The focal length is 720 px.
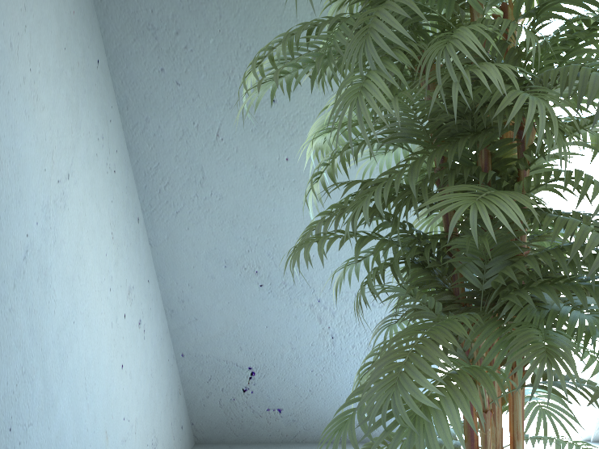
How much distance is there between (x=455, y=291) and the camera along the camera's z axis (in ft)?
4.96

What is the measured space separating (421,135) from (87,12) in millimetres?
1189

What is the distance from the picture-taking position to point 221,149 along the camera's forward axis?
2.47m

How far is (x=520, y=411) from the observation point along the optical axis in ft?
4.76

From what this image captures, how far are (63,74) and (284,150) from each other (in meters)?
0.81

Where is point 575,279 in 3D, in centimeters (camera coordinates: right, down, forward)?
(48, 10, 124)

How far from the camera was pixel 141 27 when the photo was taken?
222cm

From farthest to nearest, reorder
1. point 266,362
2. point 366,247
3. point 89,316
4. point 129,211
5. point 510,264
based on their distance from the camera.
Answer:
1. point 266,362
2. point 366,247
3. point 129,211
4. point 89,316
5. point 510,264

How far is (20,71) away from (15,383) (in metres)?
0.72

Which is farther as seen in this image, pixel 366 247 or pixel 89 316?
pixel 366 247

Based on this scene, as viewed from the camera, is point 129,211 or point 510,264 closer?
point 510,264

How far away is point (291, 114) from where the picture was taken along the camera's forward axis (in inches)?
93.5

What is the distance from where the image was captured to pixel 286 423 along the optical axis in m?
3.30

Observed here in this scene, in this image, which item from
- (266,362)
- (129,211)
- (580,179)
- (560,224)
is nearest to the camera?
(560,224)

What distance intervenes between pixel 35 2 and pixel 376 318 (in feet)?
5.77

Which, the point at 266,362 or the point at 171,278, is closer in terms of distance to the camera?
the point at 171,278

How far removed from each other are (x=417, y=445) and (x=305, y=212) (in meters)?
1.59

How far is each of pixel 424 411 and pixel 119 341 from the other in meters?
1.46

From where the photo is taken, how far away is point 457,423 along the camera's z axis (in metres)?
1.09

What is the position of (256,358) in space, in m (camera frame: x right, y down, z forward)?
(-0.18, 0.57, 3.06)

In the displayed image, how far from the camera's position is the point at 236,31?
2.21 meters

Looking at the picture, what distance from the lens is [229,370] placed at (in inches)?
122

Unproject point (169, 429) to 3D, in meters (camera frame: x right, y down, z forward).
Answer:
(-0.53, 0.84, 2.94)
